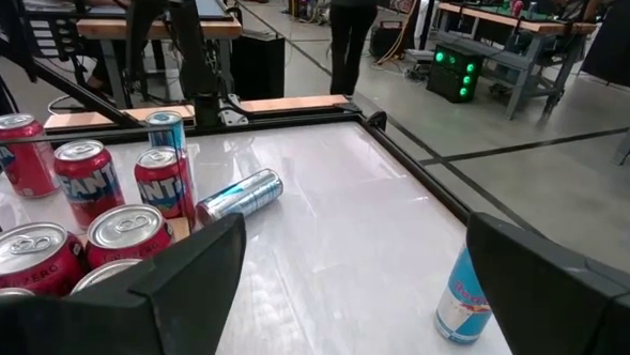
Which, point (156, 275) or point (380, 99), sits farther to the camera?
point (380, 99)

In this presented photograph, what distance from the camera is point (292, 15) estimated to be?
6.835 metres

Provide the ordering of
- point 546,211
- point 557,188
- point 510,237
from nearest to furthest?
point 510,237 → point 546,211 → point 557,188

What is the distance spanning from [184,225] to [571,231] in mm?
2323

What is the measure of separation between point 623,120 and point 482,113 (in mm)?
1616

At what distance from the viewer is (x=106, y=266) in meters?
0.253

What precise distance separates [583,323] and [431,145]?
9.643ft

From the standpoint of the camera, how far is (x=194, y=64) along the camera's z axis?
0.664m

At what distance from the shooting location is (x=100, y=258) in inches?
10.33

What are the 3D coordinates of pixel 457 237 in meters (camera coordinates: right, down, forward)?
(0.225, 0.095, 0.543)

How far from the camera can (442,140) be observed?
295.6 centimetres

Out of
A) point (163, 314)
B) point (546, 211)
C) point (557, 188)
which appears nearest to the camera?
point (163, 314)

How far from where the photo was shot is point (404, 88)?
407.9cm

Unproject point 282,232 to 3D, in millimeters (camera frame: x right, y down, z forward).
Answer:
(-49, 84, 533)

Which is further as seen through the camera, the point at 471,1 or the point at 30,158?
the point at 471,1

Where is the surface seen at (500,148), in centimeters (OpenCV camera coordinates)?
(157.5, -25.1, 290.2)

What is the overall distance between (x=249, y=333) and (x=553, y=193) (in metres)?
2.622

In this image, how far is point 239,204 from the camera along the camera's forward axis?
51.2cm

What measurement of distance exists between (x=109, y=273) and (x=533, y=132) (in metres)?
3.760

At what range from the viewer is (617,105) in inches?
160.10

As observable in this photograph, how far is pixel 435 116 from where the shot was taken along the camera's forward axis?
3.422 m

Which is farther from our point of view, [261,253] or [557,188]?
[557,188]

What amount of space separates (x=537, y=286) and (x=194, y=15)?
2.107ft
